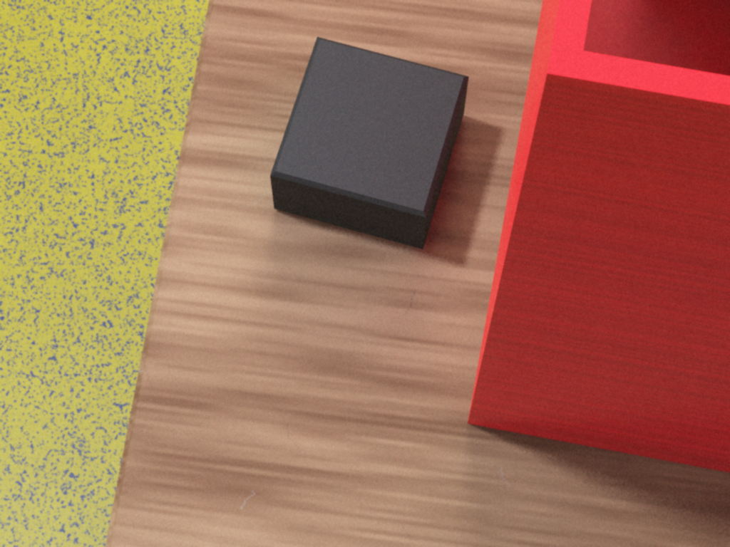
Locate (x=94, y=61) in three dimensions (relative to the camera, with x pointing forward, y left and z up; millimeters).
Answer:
(1568, 250, 196)

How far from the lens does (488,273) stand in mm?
501

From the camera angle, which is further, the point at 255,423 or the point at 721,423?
the point at 255,423

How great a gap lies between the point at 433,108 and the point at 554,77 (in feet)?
0.691

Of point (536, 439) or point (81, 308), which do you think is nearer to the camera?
point (536, 439)

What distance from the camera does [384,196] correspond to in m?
0.480

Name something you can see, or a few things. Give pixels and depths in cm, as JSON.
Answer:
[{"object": "block", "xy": [368, 142], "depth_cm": 48.6}]

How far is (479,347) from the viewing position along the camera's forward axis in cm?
49.3

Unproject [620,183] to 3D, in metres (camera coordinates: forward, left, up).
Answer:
(0.314, -0.047, 0.017)

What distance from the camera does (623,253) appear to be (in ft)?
1.131

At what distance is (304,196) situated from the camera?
0.491 meters

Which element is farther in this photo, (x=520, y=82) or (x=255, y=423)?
(x=520, y=82)

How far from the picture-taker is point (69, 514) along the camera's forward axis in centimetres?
142.1

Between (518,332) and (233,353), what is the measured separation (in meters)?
0.117

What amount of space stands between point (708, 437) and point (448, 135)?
0.113 m

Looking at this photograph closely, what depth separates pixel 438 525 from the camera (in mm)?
475

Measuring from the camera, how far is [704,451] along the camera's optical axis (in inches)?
18.33

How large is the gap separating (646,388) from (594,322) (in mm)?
45
